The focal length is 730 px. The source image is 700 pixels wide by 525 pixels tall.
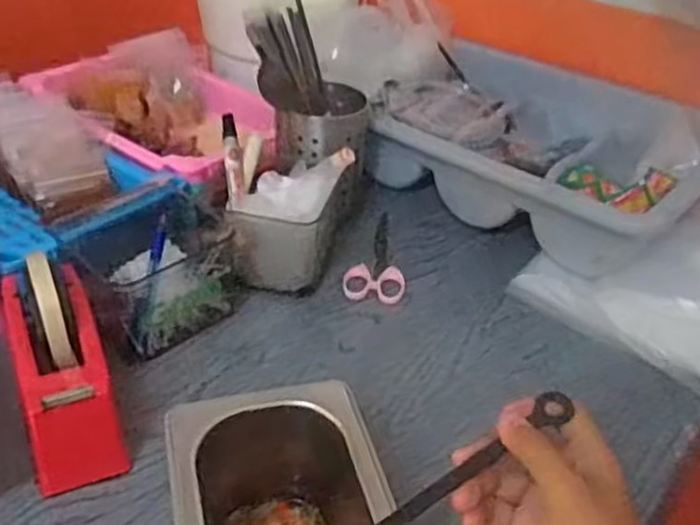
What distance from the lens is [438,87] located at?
2.834 ft

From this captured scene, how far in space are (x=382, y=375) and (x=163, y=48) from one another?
0.525 m

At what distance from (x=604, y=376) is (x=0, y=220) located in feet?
1.953

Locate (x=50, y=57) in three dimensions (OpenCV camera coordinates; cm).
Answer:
(-41.2, -28.3, 102.1)

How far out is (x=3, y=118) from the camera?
0.745 meters

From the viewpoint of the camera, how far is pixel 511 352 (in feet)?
2.074

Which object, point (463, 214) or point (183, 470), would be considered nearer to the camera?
point (183, 470)

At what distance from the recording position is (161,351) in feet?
1.969

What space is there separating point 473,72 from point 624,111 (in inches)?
8.64

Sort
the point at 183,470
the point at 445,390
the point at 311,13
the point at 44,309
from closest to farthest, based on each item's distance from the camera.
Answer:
the point at 183,470 → the point at 44,309 → the point at 445,390 → the point at 311,13

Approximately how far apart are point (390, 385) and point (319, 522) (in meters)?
0.152

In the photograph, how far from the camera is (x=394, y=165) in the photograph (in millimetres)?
799

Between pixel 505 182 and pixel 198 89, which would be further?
pixel 198 89

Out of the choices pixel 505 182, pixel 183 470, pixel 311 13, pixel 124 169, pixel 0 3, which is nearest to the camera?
pixel 183 470

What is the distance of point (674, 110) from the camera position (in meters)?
0.782

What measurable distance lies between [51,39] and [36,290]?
0.630 meters

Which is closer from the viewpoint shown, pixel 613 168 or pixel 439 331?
pixel 439 331

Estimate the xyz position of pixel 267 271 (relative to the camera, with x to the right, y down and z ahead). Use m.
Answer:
(-0.074, 0.008, 0.658)

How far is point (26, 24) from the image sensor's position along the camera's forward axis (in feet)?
3.250

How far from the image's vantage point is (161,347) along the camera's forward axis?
614mm

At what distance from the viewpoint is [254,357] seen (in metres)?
0.603

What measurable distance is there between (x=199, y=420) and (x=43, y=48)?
0.783 meters

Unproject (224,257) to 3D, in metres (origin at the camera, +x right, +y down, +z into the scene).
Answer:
(-0.107, -0.004, 0.626)
